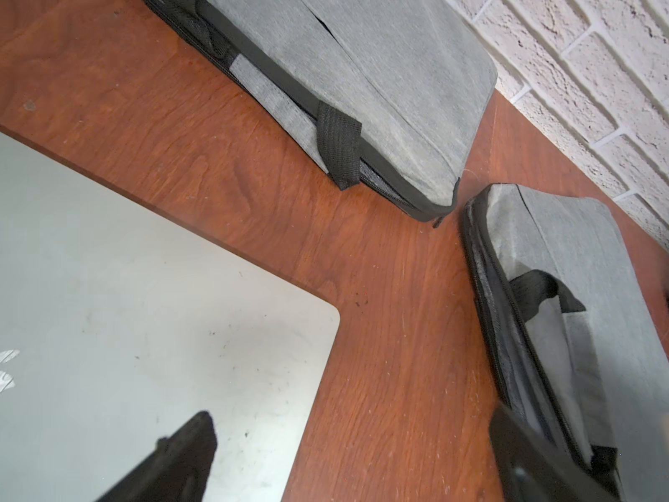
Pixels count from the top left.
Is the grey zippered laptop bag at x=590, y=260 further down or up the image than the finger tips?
In the image, the grey zippered laptop bag at x=590, y=260 appears further up.

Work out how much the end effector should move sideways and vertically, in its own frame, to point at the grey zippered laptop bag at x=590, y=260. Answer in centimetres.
Move the gripper 28.6 centimetres to the right and 7.2 centimetres down.

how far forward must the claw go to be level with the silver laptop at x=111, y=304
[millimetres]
About 63 millimetres along the axis.

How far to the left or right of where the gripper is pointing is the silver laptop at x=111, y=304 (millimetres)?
133 millimetres to the left, roughly.

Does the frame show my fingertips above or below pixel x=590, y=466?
The fingertips appear above pixel x=590, y=466 in the frame.

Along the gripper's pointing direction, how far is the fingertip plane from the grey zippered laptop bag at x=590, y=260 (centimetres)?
24.0 centimetres forward.

